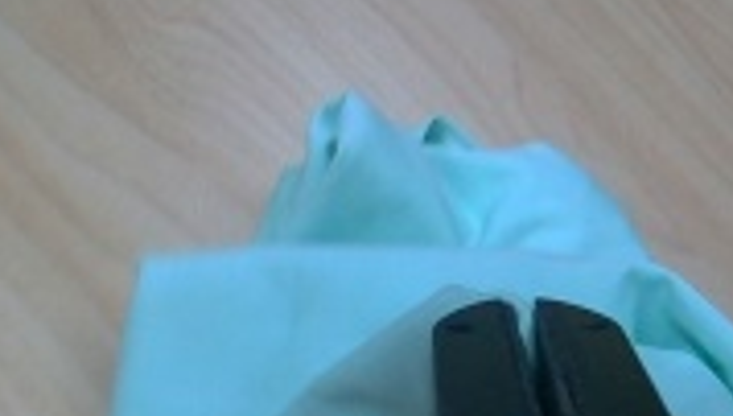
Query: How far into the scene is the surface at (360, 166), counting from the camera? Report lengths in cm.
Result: Estimated at 18.8cm.
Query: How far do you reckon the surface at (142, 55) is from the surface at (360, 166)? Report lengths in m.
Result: Roughly 0.098m.
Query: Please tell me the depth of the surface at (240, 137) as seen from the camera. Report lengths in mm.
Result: 244mm or so.
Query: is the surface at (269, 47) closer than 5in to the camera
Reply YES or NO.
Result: NO
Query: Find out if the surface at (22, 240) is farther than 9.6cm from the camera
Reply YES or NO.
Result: YES
